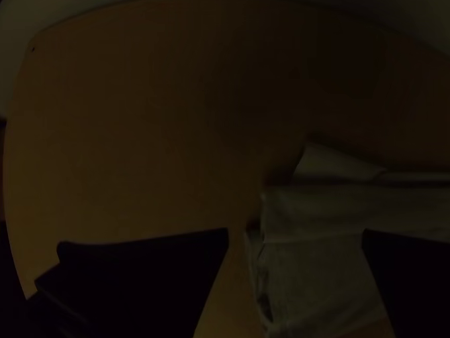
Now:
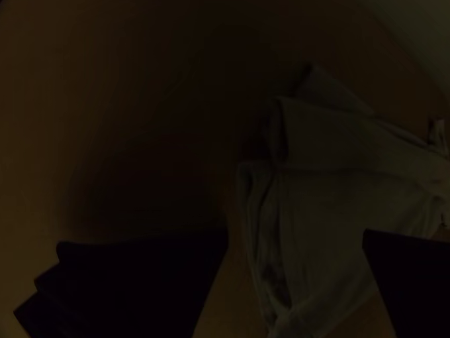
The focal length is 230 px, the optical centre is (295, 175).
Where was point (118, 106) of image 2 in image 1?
[171, 198]
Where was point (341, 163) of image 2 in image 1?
[340, 224]
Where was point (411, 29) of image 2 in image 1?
out of view
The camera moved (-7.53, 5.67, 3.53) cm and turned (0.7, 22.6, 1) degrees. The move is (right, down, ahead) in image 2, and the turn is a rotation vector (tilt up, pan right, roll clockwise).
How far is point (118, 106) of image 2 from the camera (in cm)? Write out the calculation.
In image 1: (171, 198)
Lens distortion: too large to triangulate
Depth by eye ~ 8.3 cm
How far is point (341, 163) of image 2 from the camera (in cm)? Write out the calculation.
In image 1: (340, 224)
Lens distortion: small
Without the rotation = (340, 224) rotated by (-0.7, -22.6, -1) degrees = (249, 227)
Disparity in x = 249 - 341 = -92 px
Pixels from centre = 249 - 295 = -46 px
Depth = (focal length * move right - pixels from centre * move ahead) / disparity = (230 * (-7.53) - (-46) * 3.53) / (-92) = (-1731.9 - (-162.38)) / (-92) = -1569.52 / (-92) = 17.1 cm
